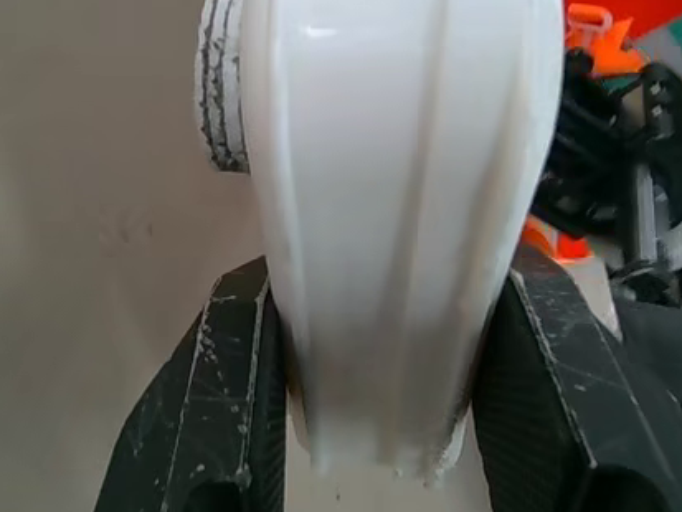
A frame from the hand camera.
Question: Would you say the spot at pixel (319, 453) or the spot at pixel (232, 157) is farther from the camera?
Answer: spot at pixel (319, 453)

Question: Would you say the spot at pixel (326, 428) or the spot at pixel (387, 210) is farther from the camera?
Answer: spot at pixel (326, 428)

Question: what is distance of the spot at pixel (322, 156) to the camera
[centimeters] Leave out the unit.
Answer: 5.9

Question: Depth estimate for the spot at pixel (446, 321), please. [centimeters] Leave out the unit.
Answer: 6.9

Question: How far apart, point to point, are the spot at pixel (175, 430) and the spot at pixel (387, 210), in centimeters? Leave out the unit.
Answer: 2.8

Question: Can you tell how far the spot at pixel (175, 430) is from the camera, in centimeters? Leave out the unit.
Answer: 6.0

